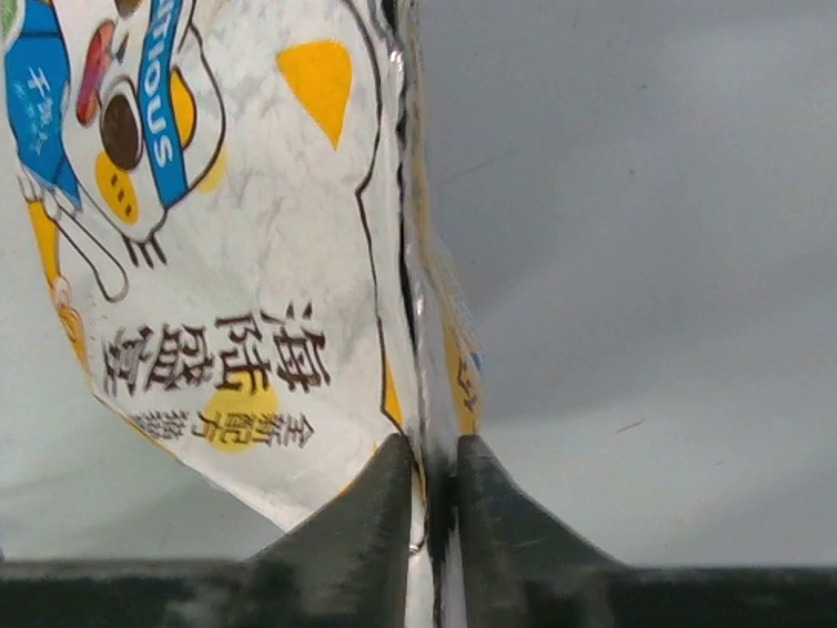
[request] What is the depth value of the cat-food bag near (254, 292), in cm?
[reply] 17.9
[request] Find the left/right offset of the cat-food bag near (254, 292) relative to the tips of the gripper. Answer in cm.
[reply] 4.8 left
